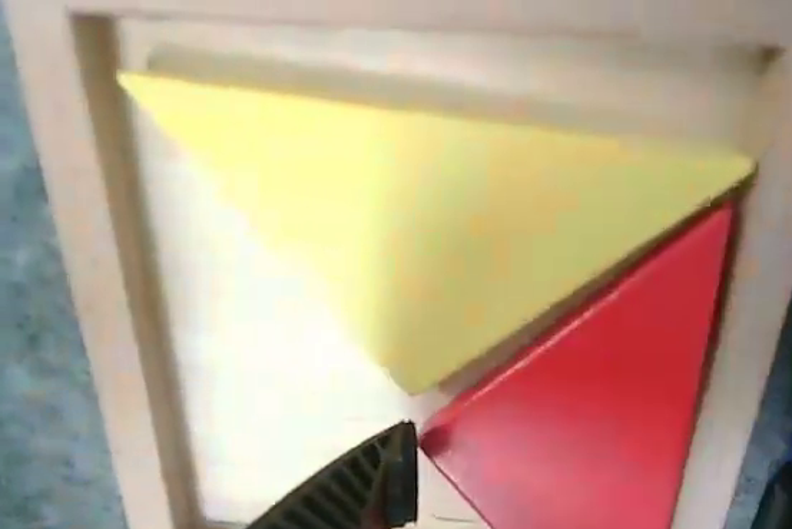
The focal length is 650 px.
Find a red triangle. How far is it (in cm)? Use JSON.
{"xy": [602, 389], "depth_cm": 11.5}
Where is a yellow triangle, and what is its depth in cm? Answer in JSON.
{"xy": [431, 231], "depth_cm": 10.8}
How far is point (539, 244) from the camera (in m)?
0.108
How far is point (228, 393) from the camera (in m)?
0.136
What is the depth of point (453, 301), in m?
0.114
